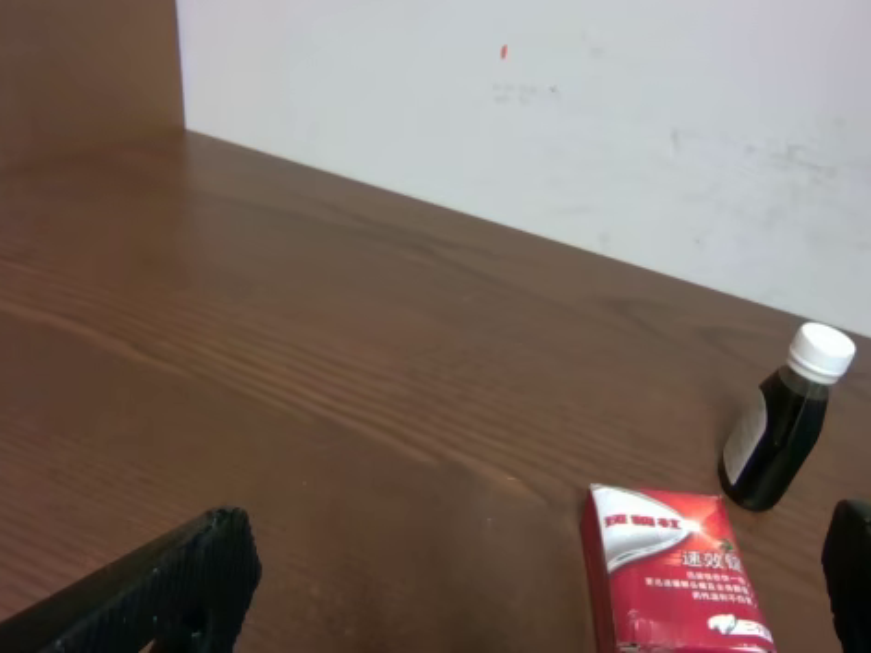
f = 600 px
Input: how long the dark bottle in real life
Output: 4.6 inches.
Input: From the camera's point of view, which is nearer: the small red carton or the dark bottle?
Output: The small red carton.
